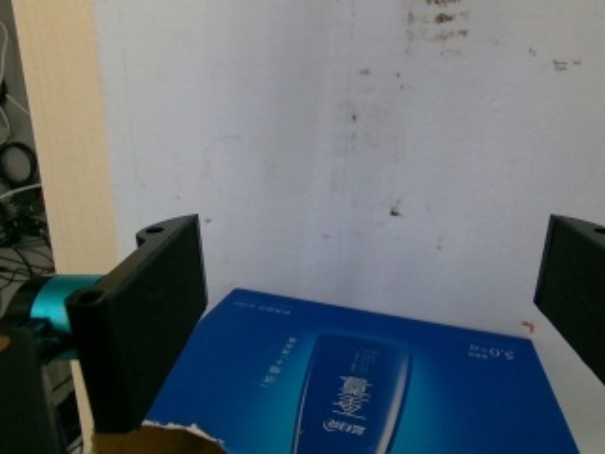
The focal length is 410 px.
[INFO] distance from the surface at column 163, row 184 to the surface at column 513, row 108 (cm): 27.6
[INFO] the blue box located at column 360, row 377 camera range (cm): 25.3
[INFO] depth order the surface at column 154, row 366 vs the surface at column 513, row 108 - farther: surface at column 513, row 108
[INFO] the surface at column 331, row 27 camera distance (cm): 28.2
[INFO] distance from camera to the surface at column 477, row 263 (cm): 30.0
